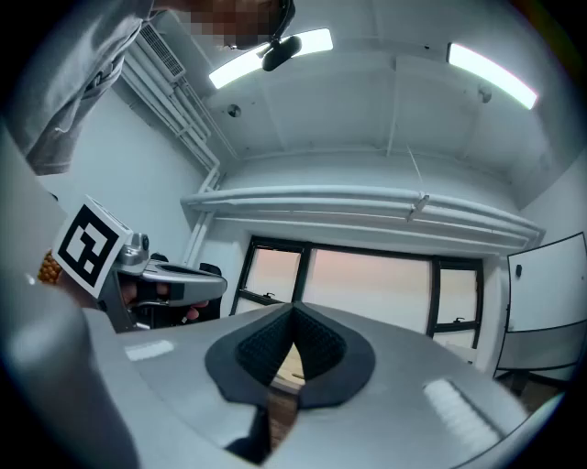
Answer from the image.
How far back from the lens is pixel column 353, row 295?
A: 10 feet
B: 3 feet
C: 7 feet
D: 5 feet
D
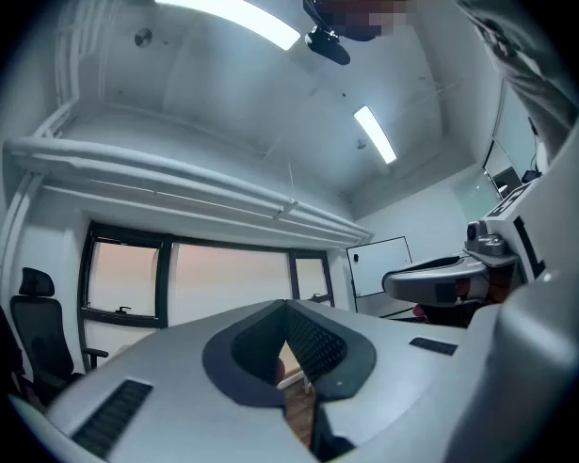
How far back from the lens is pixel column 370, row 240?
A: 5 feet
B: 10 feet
B
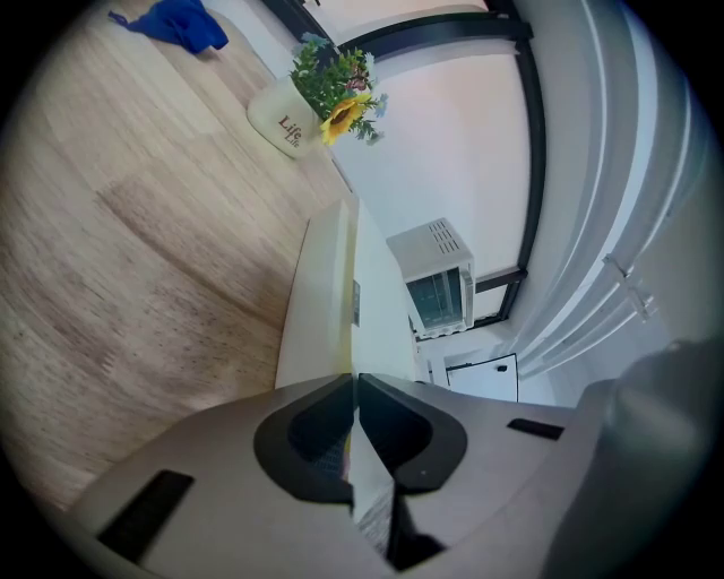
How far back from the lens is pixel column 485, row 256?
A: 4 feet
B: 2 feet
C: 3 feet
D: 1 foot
A
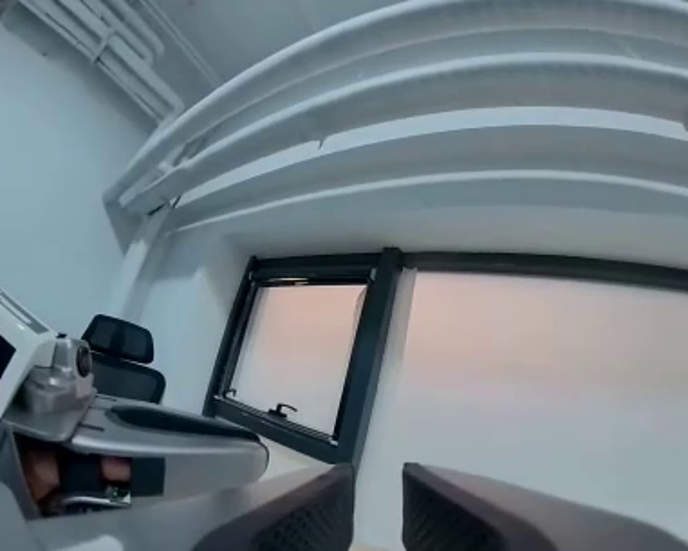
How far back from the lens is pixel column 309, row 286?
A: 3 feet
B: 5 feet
B
